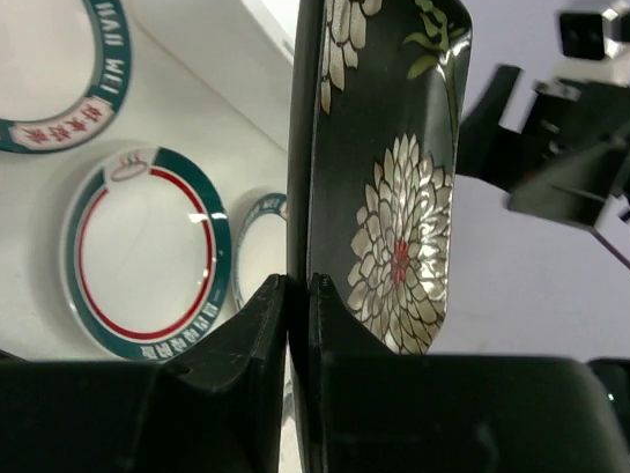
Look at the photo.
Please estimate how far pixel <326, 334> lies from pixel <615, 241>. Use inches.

31.9

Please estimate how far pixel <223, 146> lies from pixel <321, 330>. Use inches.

18.4

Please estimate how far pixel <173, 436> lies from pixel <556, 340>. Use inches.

37.1

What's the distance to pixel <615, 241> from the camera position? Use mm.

734

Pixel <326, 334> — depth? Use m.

0.092

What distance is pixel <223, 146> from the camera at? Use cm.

53.2

